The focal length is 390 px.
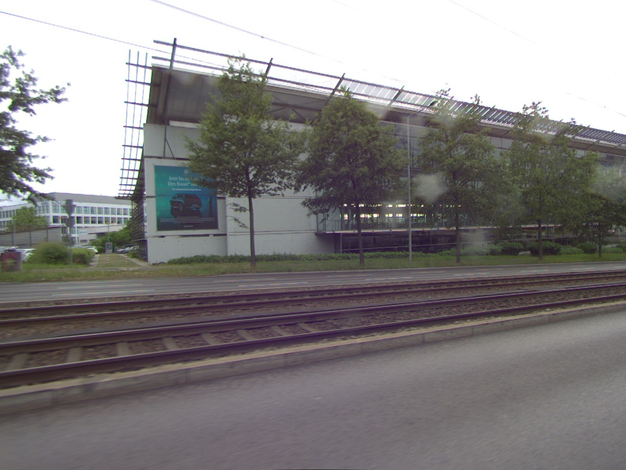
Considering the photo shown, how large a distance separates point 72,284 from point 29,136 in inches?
426

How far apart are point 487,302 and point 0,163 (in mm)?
23168

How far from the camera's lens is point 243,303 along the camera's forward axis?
9.13m

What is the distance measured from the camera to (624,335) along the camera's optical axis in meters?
5.97

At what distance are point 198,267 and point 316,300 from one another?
14383mm

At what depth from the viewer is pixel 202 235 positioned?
127ft

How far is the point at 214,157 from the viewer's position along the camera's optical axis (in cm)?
2123

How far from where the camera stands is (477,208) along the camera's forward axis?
33.7 metres

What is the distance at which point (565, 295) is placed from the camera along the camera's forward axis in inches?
439

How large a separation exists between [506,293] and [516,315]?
14.4 ft

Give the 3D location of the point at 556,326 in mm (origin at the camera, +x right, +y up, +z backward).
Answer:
(4160, -1497, -6473)

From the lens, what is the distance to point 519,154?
37.1 m

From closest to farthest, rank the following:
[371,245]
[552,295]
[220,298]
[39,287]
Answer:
[220,298] < [552,295] < [39,287] < [371,245]

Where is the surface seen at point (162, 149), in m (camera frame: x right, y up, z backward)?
(-14.19, 7.74, -36.91)

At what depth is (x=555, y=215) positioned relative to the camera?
133ft

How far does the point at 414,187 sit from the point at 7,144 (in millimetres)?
26795

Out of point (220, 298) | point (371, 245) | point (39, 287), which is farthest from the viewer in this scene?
point (371, 245)

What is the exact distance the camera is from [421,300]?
916cm

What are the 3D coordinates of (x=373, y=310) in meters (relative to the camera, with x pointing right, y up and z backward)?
(1.32, -1.59, -8.39)

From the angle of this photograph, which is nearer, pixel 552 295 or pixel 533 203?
pixel 552 295

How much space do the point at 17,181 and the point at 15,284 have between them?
16.5 ft

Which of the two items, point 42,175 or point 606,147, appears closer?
point 42,175

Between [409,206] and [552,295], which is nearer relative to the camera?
[552,295]
